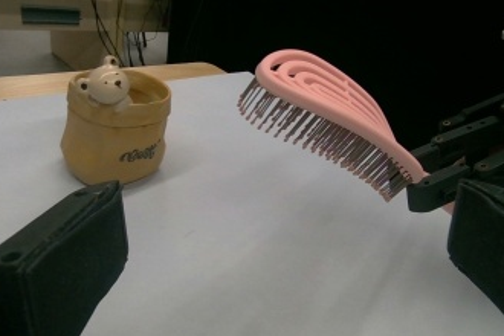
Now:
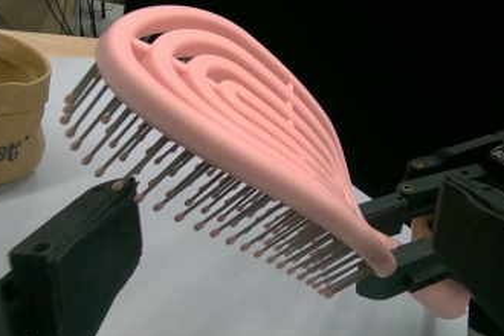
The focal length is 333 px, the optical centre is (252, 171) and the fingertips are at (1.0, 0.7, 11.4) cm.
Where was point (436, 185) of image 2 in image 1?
[461, 133]
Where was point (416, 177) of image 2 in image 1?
[445, 131]
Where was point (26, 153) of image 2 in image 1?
[158, 152]
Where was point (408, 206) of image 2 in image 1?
[440, 151]
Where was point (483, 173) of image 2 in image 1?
[496, 121]
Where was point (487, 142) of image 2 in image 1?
[499, 99]
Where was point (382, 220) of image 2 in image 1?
[422, 160]
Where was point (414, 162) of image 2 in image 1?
[444, 122]
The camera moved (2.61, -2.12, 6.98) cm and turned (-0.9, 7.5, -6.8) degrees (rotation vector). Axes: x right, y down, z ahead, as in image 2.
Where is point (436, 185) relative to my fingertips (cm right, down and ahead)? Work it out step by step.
In image 1: (461, 133)
Lens distortion: small
Without the rotation = (461, 133) rotated by (0.9, -7.5, 6.8) degrees = (408, 151)
Disparity in y = 151 - 185 = -34 px
Pixels from centre = 151 - 171 = -20 px
Depth = (focal length * move down - pixels from centre * move ahead) / disparity = (333 * (-2.12) - (-20) * 6.98) / (-34) = (-705.96 - (-139.6)) / (-34) = -566.36 / (-34) = 16.7 cm
Right of the camera = (x - centre x) * depth / focal length = (436 - 252) * 16.7 / 333 = 9.2 cm
Down from the camera = (y - centre y) * depth / focal length = (185 - 171) * 16.7 / 333 = 0.7 cm
Offset = (right, down, depth) - fingertips = (9.2, 0.7, 16.7) - (1.0, 0.7, 11.4) = (8.2, 0.0, 5.3) cm
Between the fingers? no
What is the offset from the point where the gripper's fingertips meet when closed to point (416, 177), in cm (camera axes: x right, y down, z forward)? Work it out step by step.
In image 1: (445, 131)
Lens distortion: small
Without the rotation = (445, 131) rotated by (0.9, -7.5, 6.8) degrees = (394, 148)
Disparity in y = 148 - 177 = -29 px
Pixels from centre = 148 - 171 = -23 px
Depth = (focal length * move down - pixels from centre * move ahead) / disparity = (333 * (-2.12) - (-23) * 6.98) / (-29) = (-705.96 - (-160.54)) / (-29) = -545.42 / (-29) = 18.8 cm
Right of the camera = (x - centre x) * depth / focal length = (416 - 252) * 18.8 / 333 = 9.3 cm
Down from the camera = (y - centre y) * depth / focal length = (177 - 171) * 18.8 / 333 = 0.3 cm
Offset = (right, down, depth) - fingertips = (9.3, 0.3, 18.8) - (1.0, 0.7, 11.4) = (8.3, -0.4, 7.4) cm
Between the fingers? no
